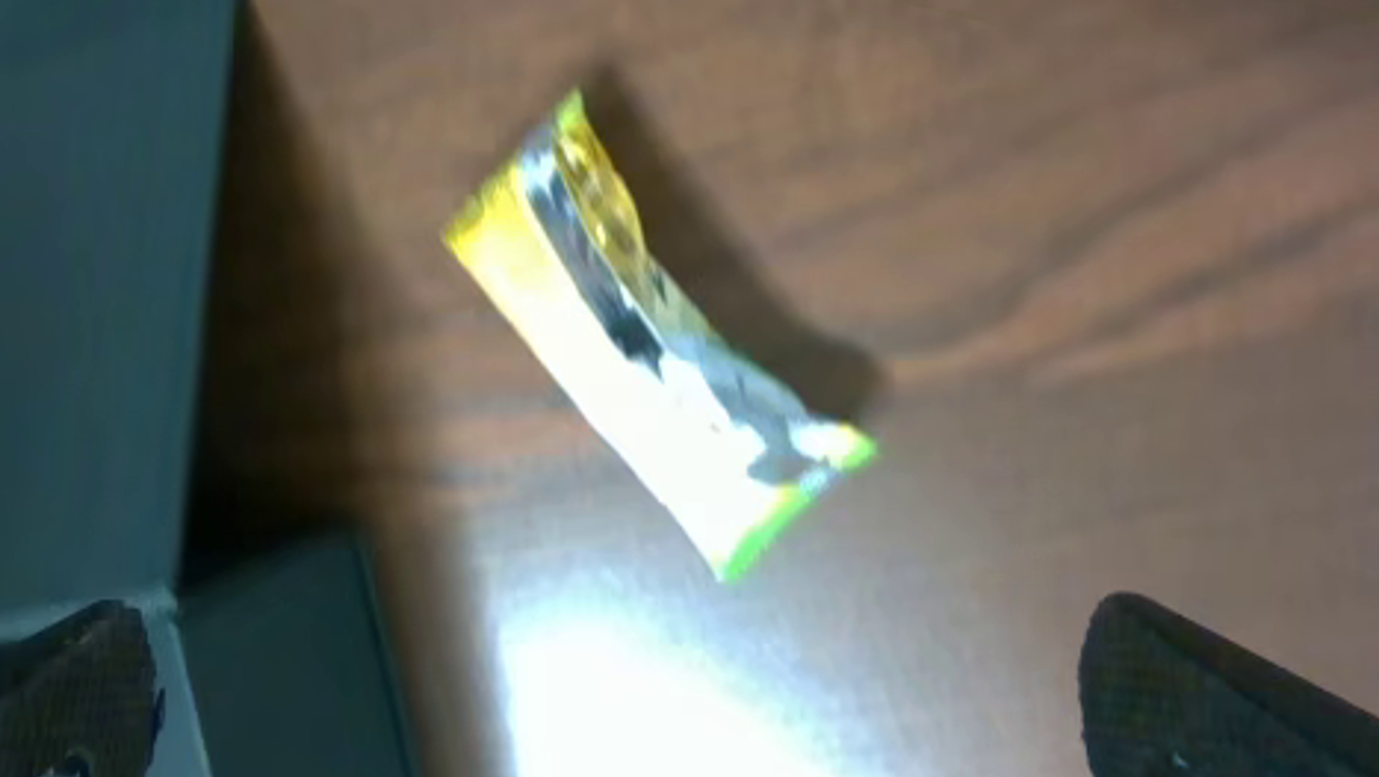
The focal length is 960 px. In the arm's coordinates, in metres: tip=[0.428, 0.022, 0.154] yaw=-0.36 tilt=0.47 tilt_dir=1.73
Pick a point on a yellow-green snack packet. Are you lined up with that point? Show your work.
Yellow-green snack packet: pixel (713, 429)
Going straight down, the gripper lands at: (742, 458)
Error right in the image ≈ -0.007 m
Error up in the image ≈ 0.007 m
Image right, in the arm's axes = (cos(yaw), sin(yaw)) = (cos(-0.36), sin(-0.36)) = (0.936, -0.352)
Image up, in the arm's axes = (-sin(yaw), cos(yaw)) = (0.352, 0.936)
Move = error right * image right + error up * image up = -0.007 * (0.936, -0.352) + 0.007 * (0.352, 0.936) = (-0.004, 0.009) m
New position = tip + move = (0.428, 0.022) + (-0.004, 0.009) = (0.424, 0.031) m
Length of the move = sqrt((-0.004)^2 + 0.009^2) = 0.010 m
Lined up (within 0.02 m)? 0.010 < 0.02, so yes
